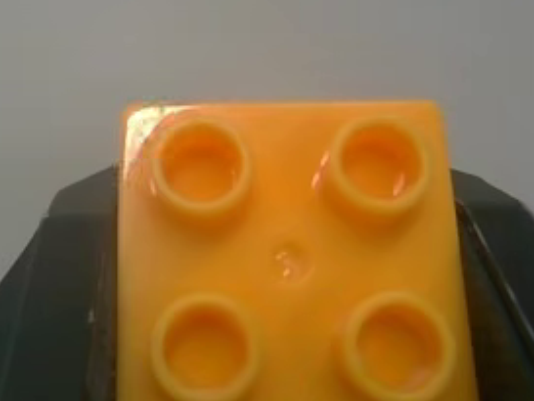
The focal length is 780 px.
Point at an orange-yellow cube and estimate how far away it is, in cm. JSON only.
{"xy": [294, 294], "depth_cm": 7.3}
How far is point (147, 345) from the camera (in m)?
0.07
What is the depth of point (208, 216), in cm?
7.3
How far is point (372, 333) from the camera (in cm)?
7.1
